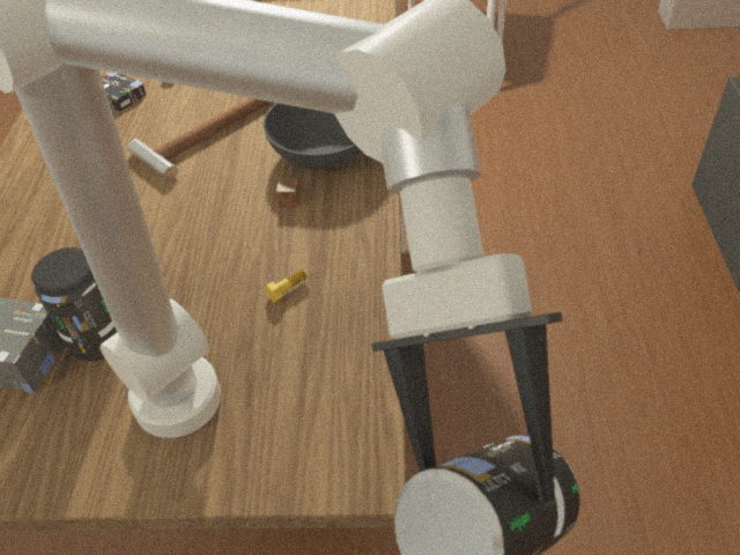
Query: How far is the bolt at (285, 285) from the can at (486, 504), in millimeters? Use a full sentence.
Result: The bolt at (285, 285) and the can at (486, 504) are 645mm apart.
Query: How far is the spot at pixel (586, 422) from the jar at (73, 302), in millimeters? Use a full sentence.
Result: The spot at pixel (586, 422) and the jar at (73, 302) are 1375mm apart.
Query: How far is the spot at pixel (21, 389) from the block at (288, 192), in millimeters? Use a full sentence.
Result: The spot at pixel (21, 389) and the block at (288, 192) are 460mm apart.
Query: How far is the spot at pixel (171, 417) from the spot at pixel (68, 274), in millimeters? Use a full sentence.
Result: The spot at pixel (171, 417) and the spot at pixel (68, 274) are 210mm apart.
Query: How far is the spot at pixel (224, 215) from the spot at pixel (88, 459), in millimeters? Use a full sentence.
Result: The spot at pixel (224, 215) and the spot at pixel (88, 459) are 431mm apart.
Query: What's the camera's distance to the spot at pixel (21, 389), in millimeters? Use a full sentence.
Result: Judging by eye, the spot at pixel (21, 389) is 929mm from the camera.
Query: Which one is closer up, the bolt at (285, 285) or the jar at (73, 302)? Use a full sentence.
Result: Checking the bolt at (285, 285) against the jar at (73, 302), the one with less depth is the jar.
